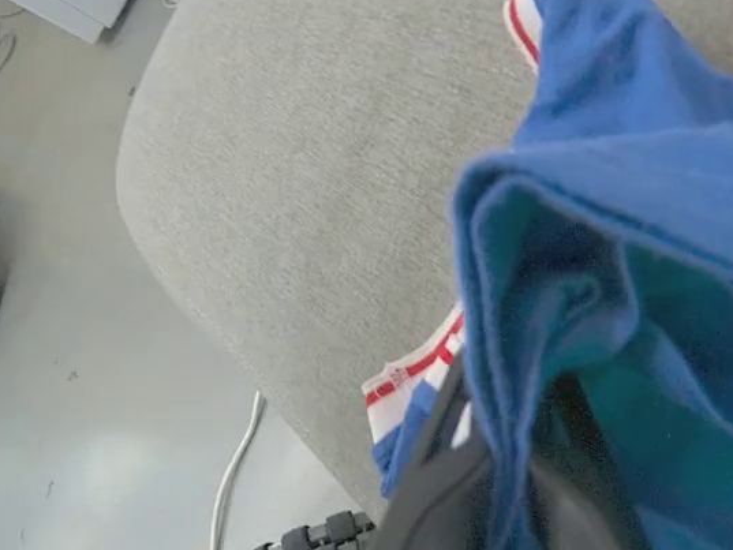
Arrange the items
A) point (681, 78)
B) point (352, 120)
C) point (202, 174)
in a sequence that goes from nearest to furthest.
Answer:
point (681, 78), point (352, 120), point (202, 174)

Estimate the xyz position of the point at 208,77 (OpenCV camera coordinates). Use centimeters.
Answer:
(-8.9, -11.4, 41.6)

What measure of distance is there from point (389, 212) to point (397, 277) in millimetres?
28

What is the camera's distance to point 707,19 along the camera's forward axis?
189 mm

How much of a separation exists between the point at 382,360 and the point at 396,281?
0.102 feet

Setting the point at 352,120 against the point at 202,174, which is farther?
the point at 202,174

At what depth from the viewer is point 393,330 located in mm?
264

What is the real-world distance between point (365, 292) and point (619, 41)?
14.9cm

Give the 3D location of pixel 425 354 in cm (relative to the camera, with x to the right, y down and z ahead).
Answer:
(2.1, 2.9, 24.6)

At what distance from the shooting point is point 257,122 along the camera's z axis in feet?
1.185

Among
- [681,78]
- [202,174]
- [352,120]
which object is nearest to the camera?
[681,78]

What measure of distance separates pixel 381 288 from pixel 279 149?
10.5 centimetres

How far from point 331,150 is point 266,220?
5.1 centimetres

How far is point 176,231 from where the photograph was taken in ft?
1.338

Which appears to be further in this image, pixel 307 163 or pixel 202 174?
pixel 202 174

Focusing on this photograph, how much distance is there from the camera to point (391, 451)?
251 millimetres

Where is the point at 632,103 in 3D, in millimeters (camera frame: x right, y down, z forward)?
(66, -44, 161)

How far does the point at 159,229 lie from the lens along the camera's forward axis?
0.426 m

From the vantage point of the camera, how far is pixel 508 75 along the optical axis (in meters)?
0.239

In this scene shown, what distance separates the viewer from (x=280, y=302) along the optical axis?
1.054 ft

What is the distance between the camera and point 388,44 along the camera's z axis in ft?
0.967

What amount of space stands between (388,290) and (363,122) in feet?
0.251
